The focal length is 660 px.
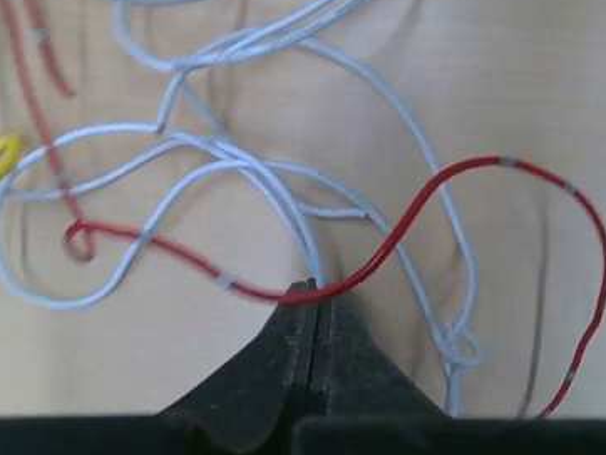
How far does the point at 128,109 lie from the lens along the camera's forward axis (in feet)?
0.520

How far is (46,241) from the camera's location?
0.555 feet

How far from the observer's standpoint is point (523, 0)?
0.445ft

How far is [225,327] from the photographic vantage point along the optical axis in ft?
0.533

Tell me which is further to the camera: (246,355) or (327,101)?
(327,101)

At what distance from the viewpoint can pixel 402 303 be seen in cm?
15.2

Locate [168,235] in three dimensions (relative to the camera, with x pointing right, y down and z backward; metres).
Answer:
(-0.033, 0.002, -0.162)

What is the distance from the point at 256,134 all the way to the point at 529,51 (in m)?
0.063

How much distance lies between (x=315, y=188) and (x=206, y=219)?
0.028 metres

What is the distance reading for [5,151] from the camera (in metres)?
0.165

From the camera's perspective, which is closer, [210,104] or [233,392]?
[233,392]

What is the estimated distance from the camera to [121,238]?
6.48 inches

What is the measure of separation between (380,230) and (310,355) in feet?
0.184

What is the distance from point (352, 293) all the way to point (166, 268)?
0.152 feet

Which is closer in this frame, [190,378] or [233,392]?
[233,392]

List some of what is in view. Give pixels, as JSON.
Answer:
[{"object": "red wire", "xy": [467, 166]}]

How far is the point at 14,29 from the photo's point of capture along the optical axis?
0.530ft

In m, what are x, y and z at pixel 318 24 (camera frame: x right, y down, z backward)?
(0.004, -0.045, -0.146)
